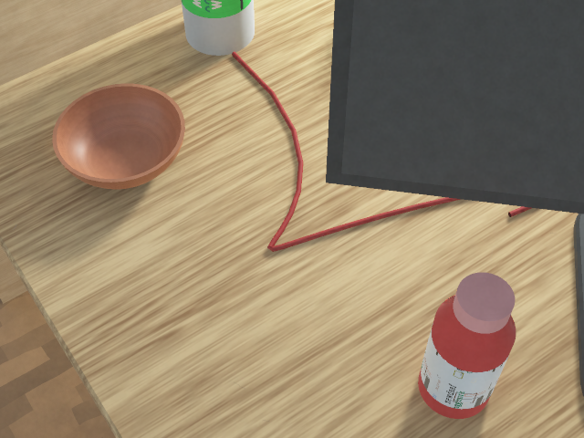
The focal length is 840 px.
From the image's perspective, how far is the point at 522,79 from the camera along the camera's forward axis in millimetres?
413

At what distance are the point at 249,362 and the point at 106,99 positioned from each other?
0.800 ft

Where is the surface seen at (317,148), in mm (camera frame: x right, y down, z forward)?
(19, -54, 649)

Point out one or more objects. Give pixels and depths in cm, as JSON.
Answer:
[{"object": "bowl", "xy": [119, 135], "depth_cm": 65.2}, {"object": "bottle", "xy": [468, 347], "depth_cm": 45.5}]

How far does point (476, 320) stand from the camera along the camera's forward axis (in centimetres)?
43.9

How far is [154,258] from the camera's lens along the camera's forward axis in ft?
1.931

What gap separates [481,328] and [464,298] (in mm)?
17

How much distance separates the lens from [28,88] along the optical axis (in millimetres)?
689

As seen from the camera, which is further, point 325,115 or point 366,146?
point 325,115

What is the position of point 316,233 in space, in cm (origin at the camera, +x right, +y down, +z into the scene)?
(1.7, 1.0, 59.7)

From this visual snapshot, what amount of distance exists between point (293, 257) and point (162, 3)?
0.701m

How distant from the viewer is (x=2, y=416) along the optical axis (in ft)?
4.259

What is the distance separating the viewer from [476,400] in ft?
1.638

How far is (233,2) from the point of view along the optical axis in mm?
671

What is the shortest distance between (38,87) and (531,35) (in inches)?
17.22

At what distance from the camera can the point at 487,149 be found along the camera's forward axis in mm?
456

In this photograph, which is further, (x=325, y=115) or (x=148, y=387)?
(x=325, y=115)
